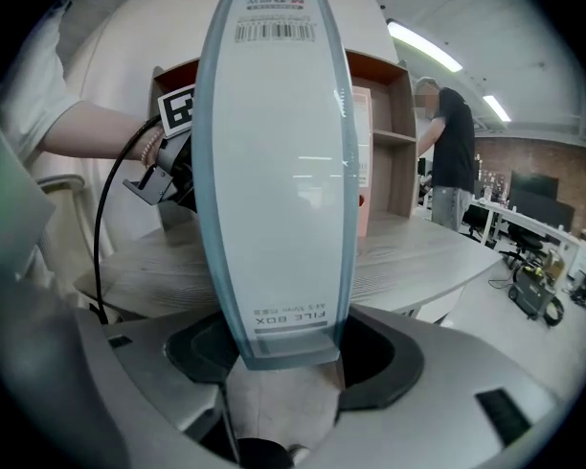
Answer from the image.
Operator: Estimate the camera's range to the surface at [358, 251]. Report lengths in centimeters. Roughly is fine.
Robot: about 25 centimeters
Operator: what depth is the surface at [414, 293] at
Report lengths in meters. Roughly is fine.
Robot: about 0.14 meters
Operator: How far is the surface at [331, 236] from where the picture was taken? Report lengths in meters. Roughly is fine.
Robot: about 0.05 meters
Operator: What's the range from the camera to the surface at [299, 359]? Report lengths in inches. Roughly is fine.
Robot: about 3 inches
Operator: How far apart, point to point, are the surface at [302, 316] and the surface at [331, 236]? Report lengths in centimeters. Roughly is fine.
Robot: about 4 centimeters
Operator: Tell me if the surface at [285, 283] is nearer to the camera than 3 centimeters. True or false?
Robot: false
